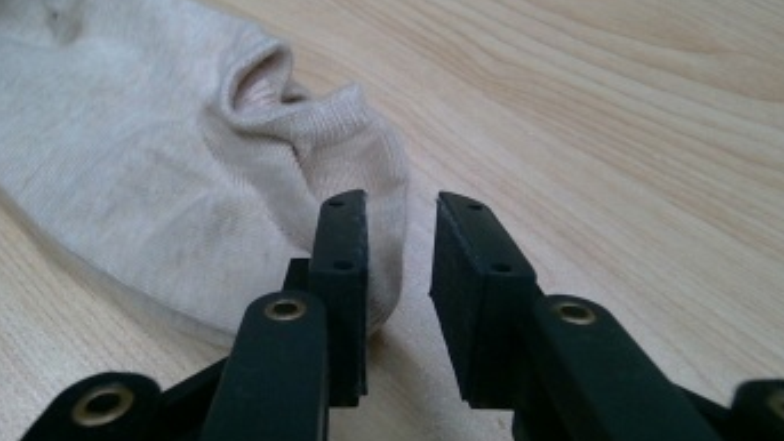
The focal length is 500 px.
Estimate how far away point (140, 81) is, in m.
0.14
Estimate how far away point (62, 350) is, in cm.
12.0
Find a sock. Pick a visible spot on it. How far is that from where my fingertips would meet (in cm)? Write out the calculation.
Where the fingertips would meet: pixel (399, 245), depth ~ 11.2 cm
Sock: pixel (113, 97), depth ~ 14.1 cm
Ahead = object depth - fingertip depth = 14.1 - 11.2 = 2.9 cm
Right of the fingertips ~ -7.9 cm
Down from the fingertips ~ -4.1 cm
Straight-line distance = sqrt(ahead**2 + right**2 + down**2) = sqrt(2.9**2 + (-7.9)**2 + (-4.1)**2) = 9.4 cm
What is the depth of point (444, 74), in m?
0.17
